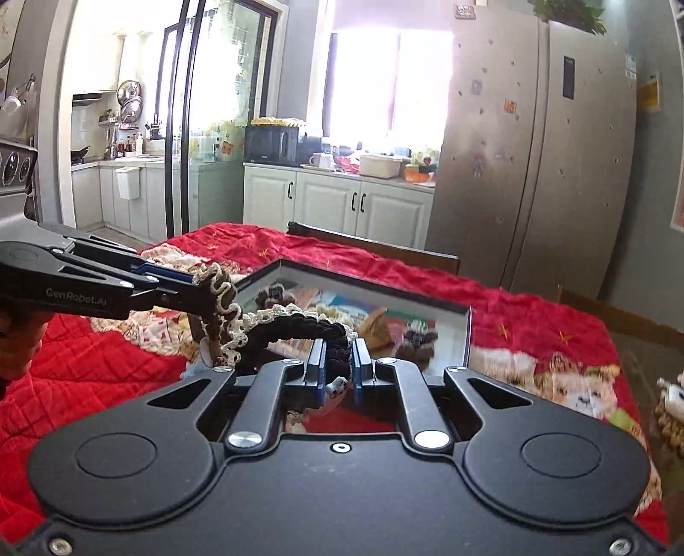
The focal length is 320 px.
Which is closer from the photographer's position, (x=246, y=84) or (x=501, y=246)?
(x=501, y=246)

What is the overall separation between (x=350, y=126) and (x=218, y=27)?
132.6 centimetres

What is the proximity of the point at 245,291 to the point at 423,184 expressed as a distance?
1561 millimetres

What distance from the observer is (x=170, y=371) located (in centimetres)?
31.3

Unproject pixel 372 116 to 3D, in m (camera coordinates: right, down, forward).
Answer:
(0.241, -1.128, 2.150)

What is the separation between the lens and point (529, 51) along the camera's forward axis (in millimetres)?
952

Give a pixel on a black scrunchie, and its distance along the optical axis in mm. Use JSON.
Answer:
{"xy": [319, 327], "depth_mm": 151}

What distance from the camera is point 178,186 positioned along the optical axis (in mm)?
1853

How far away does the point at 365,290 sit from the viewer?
495mm

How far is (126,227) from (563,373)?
3578 millimetres

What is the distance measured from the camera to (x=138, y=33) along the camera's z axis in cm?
254.0

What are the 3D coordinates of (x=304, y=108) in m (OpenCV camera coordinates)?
(-0.281, -1.255, 2.252)

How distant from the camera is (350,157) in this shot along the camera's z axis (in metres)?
2.12

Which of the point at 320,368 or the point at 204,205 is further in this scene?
the point at 204,205

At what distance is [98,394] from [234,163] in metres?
2.31

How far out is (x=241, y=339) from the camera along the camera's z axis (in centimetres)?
13.9

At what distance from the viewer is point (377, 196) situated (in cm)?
185.5

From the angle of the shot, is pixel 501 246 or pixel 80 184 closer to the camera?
pixel 501 246
